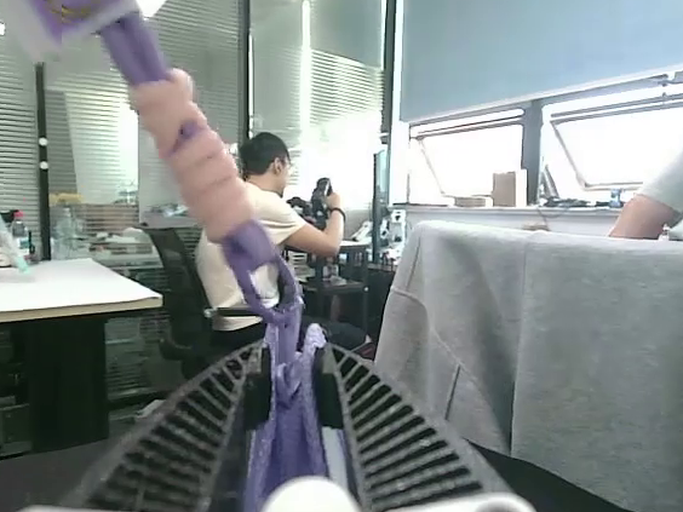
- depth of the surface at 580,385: 55.3 centimeters
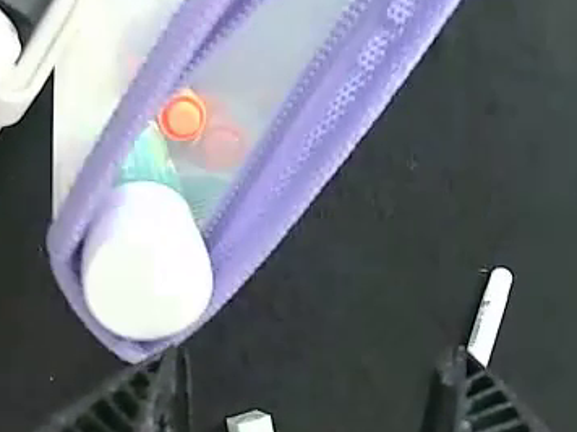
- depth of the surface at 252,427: 30.7 centimeters
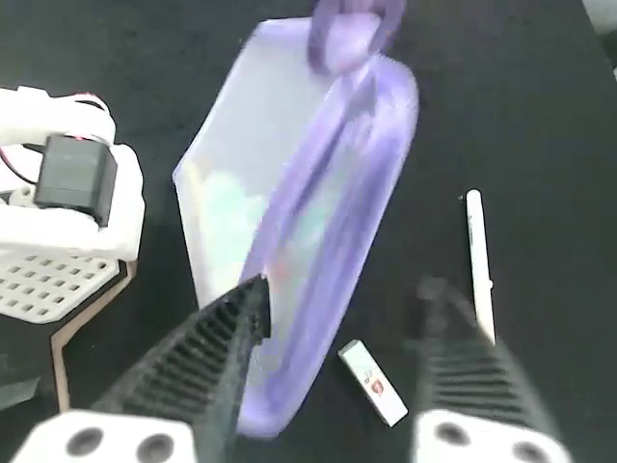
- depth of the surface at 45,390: 25.5 centimeters
